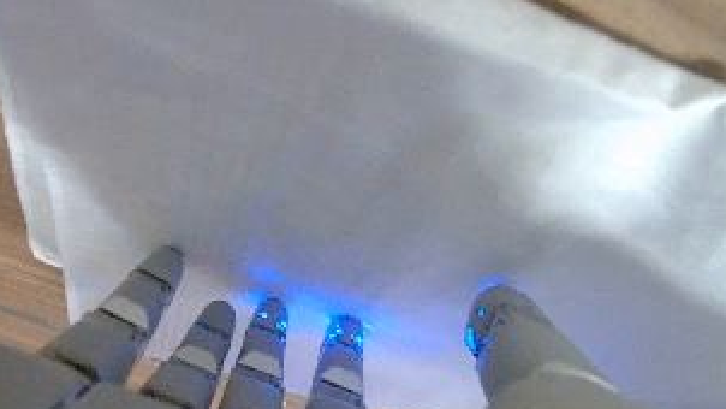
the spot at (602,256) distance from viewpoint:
125 millimeters.
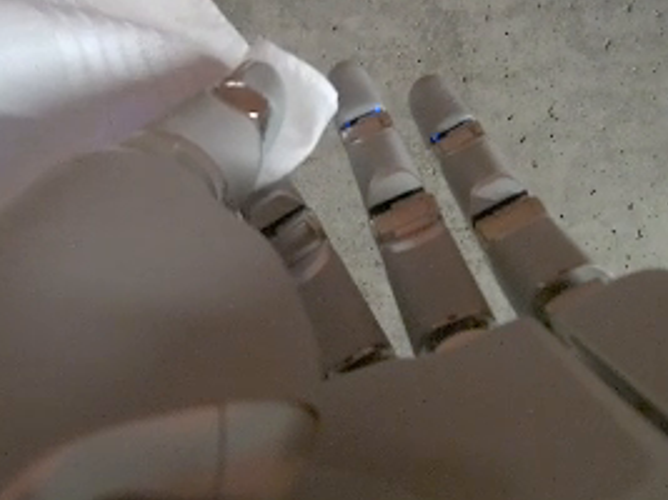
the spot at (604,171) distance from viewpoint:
680 millimeters.
